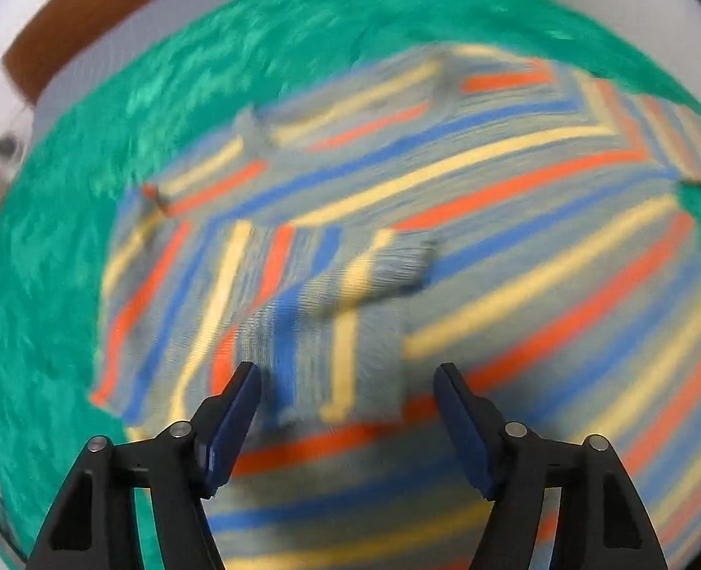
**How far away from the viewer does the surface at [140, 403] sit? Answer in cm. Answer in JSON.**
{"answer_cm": 12.4}

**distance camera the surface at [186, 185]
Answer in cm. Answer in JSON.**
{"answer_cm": 18.0}

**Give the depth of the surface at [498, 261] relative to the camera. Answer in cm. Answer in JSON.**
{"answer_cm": 12.3}

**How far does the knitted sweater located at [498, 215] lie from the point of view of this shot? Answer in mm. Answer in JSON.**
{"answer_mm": 131}

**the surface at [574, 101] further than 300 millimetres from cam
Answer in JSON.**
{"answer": false}

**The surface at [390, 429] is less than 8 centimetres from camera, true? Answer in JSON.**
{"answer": false}

